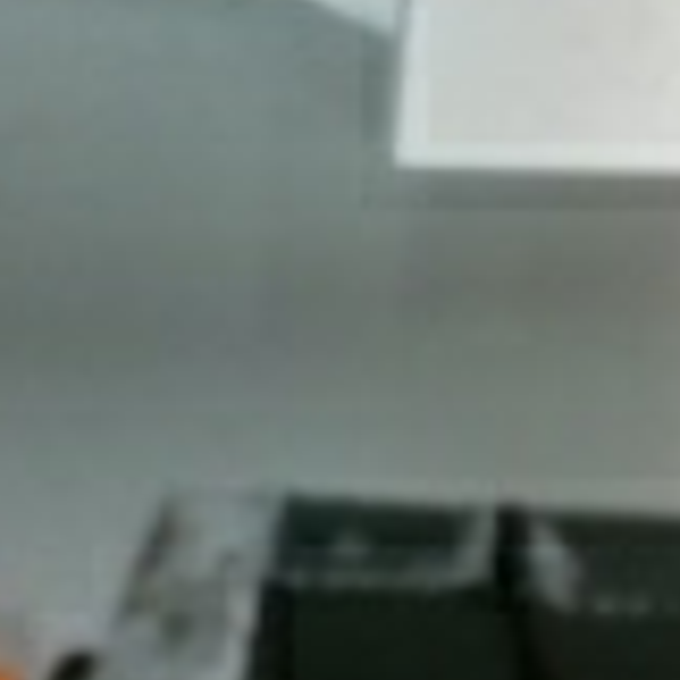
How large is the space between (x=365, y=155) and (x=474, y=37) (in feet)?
0.11

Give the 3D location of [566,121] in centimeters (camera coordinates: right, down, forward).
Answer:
(2.0, -1.9, 11.4)

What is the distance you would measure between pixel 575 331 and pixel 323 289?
30 mm

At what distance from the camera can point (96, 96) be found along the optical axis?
140 mm

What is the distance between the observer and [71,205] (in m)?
0.14

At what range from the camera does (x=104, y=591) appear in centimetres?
16.6

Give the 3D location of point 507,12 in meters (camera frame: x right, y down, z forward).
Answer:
(0.014, -0.028, 0.111)

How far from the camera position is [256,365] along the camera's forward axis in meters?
0.15

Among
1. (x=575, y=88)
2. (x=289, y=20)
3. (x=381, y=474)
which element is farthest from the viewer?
(x=381, y=474)

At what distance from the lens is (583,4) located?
11.0cm

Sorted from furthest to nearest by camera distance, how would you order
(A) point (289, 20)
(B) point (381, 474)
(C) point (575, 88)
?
(B) point (381, 474) > (A) point (289, 20) > (C) point (575, 88)

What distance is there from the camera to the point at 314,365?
152 mm

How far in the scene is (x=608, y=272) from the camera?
14.7 cm

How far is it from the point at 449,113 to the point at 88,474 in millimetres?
71

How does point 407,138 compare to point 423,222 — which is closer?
point 407,138

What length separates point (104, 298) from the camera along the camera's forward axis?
14.9 centimetres

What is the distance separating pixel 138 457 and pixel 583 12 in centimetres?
7.8

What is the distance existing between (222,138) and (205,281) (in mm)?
17

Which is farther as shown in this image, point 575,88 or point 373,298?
point 373,298

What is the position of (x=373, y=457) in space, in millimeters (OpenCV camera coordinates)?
(4, 15, 157)

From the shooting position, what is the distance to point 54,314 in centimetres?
15.0

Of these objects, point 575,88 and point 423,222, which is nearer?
point 575,88
